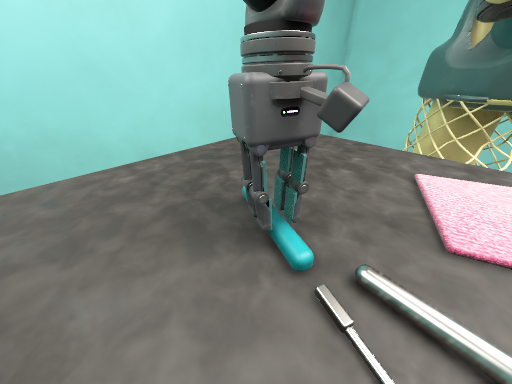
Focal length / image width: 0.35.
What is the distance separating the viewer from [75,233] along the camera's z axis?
0.27 m

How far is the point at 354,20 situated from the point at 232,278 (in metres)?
2.99

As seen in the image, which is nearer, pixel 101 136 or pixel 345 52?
pixel 101 136

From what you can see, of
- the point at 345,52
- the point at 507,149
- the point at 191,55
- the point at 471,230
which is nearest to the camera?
the point at 471,230

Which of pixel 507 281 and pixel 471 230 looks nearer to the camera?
pixel 507 281

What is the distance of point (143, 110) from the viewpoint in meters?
1.17

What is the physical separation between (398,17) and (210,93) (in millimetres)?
2032

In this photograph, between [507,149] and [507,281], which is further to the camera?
[507,149]

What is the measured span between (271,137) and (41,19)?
1.30 meters

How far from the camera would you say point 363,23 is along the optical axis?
6.873ft

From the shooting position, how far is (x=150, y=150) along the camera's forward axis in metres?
1.28

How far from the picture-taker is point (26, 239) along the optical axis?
0.27 meters

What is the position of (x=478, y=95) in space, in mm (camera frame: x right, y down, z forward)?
(820, -356, 714)

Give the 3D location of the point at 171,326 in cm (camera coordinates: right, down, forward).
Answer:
(-7.4, 11.7, 16.9)

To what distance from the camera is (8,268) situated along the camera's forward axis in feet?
0.74

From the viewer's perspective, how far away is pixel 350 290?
0.19 meters

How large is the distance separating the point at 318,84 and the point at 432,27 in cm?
260.4

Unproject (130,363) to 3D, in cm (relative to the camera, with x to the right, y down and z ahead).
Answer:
(-9.6, 13.1, 14.7)

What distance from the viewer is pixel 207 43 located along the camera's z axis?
127.0 centimetres

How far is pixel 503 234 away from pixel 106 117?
1477mm

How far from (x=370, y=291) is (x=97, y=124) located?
1383mm

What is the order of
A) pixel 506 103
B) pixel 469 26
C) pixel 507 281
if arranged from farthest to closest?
pixel 469 26 > pixel 506 103 > pixel 507 281

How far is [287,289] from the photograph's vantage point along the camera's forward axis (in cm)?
19.5
